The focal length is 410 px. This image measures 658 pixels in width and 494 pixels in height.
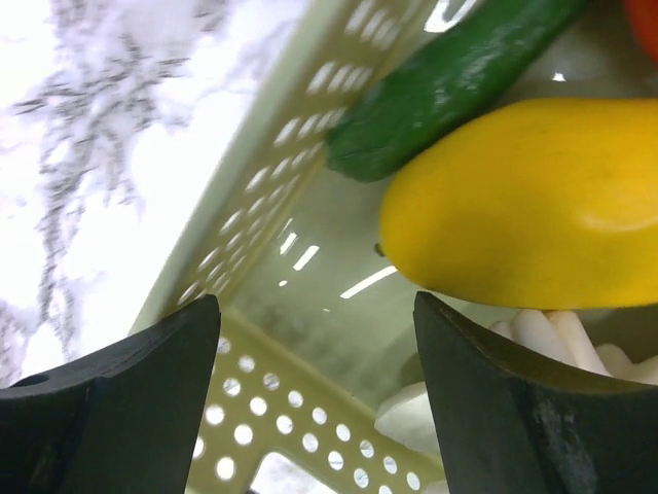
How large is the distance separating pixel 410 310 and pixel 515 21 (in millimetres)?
118

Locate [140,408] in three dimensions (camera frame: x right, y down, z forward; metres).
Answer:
(-0.041, 0.034, 0.087)

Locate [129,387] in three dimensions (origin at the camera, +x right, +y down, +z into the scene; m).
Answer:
(-0.042, 0.028, 0.082)

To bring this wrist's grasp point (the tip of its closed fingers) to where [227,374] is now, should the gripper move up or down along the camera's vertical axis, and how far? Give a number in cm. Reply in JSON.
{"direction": "down", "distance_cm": 3.9}

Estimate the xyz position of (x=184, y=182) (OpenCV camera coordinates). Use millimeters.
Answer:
(-69, -31, 189)

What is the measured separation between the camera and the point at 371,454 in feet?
0.659

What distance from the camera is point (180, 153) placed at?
0.601ft

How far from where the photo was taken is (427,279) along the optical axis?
122 mm

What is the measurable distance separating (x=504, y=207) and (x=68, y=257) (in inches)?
8.94

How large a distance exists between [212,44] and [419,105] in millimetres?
92

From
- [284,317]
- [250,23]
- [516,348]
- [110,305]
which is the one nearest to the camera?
[516,348]

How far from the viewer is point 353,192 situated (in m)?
0.168

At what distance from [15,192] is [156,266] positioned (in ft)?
0.282

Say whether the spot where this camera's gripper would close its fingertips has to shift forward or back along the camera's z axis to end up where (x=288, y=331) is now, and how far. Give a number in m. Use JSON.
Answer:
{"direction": "forward", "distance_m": 0.056}

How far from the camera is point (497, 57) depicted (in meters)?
0.116

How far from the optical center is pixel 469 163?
105 millimetres

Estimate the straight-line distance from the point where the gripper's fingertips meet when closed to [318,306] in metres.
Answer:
0.046

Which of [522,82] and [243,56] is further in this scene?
[243,56]

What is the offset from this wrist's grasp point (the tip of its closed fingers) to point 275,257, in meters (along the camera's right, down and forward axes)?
(-0.021, -0.016, 0.042)

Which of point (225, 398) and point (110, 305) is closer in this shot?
point (225, 398)

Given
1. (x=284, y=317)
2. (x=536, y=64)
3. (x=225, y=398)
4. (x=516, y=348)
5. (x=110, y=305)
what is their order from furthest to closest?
(x=110, y=305)
(x=284, y=317)
(x=225, y=398)
(x=536, y=64)
(x=516, y=348)

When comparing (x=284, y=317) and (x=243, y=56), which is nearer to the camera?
(x=243, y=56)

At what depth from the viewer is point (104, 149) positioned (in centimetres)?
19.1

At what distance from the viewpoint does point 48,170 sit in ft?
0.665

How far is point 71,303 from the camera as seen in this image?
0.777 ft

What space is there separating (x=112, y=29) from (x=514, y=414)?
0.652 ft
